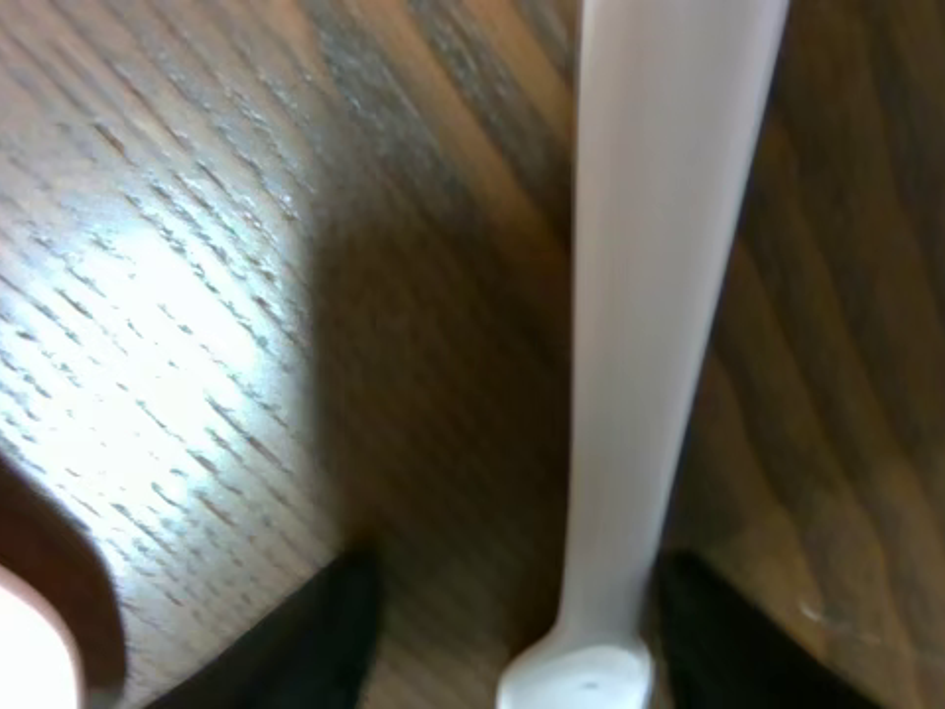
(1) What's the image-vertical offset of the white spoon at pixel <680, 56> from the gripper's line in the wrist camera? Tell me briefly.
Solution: Shift 7.1 centimetres up to line up.
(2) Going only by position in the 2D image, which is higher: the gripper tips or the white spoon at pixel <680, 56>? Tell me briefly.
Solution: In the 2D image, the white spoon at pixel <680, 56> appears higher than the gripper tips.
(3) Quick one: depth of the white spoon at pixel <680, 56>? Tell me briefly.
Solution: The white spoon at pixel <680, 56> sits about 7.2 centimetres away.
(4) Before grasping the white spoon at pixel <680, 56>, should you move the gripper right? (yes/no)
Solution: Yes.
